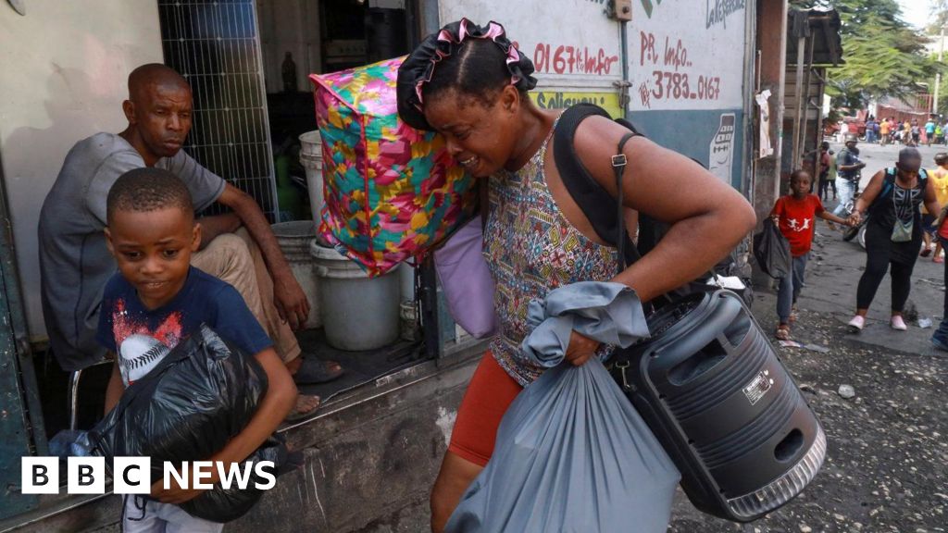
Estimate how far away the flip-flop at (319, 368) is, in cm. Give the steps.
Endpoints: (293, 374), (344, 371)
Real span ≈ 24.0 cm
Span in pixels = √((344 - 293)² + (374 - 371)²) = 51 px
Focal length ≈ 680 px
Depth = focal length × real span / span in pixels = 680 × 24.0 / 51 = 320.0 cm
